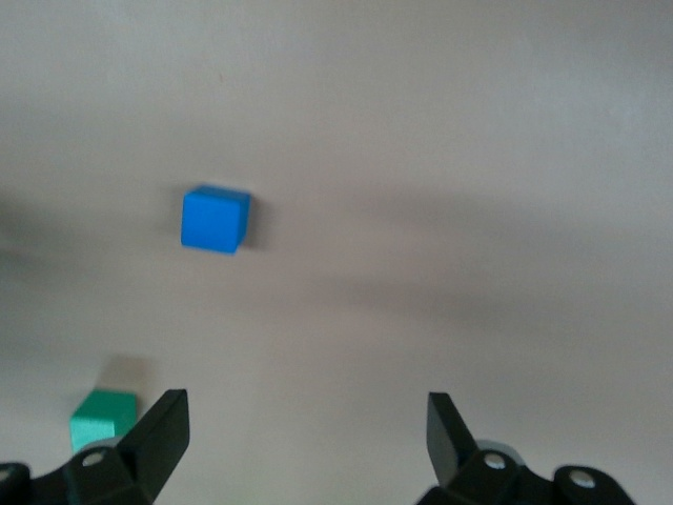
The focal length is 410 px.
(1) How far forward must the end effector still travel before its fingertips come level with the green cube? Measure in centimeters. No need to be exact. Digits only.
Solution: 27
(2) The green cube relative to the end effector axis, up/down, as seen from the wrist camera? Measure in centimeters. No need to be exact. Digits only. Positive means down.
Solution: 15
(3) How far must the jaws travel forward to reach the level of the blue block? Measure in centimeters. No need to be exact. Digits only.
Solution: 20
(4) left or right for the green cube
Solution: left
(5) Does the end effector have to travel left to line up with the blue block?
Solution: yes
